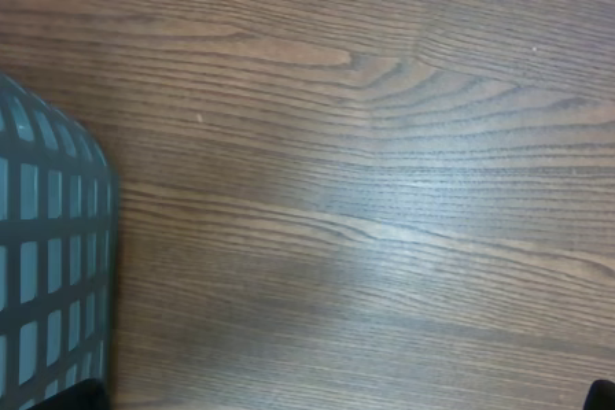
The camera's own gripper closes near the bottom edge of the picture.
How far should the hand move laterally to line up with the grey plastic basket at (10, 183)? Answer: I'd say 5.2 in to the left.
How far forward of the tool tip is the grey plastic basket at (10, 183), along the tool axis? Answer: Close to 3.9 in.
